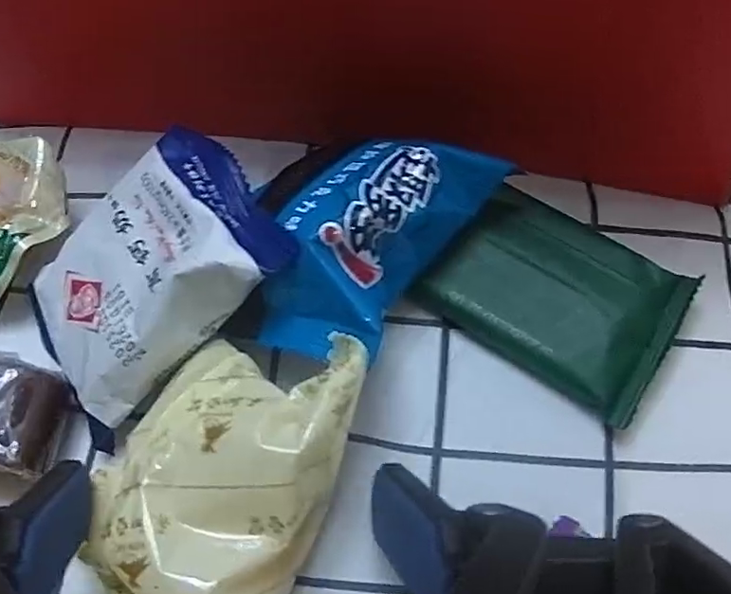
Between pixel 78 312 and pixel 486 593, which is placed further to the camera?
pixel 78 312

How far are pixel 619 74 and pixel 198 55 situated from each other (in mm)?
128

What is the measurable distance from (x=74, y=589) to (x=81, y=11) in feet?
0.572

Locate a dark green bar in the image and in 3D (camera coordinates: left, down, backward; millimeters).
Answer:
[554, 297], at (-54, 0, -195)

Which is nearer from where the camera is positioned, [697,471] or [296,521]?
[296,521]

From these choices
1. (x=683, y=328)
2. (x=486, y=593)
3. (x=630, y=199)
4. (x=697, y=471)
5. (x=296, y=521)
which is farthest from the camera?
(x=630, y=199)

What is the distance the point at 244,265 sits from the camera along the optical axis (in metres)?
0.168

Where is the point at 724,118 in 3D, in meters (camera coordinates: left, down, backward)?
(-0.111, -0.053, -0.189)

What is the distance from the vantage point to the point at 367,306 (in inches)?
6.54

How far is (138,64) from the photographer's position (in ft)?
0.715

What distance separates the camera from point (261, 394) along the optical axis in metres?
0.155

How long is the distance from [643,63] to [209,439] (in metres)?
0.151

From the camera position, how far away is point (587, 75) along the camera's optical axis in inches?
7.40

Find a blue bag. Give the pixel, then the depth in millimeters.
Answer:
[374,236], 176 millimeters

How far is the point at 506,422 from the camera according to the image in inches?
7.42

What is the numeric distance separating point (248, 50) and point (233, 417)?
4.54 inches

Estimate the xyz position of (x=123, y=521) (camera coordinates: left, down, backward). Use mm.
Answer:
(52, 49, -142)

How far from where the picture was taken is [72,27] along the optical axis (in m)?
0.204

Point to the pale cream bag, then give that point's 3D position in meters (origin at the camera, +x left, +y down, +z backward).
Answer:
(222, 501), at (0.029, 0.043, -0.142)

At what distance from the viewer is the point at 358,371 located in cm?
15.5
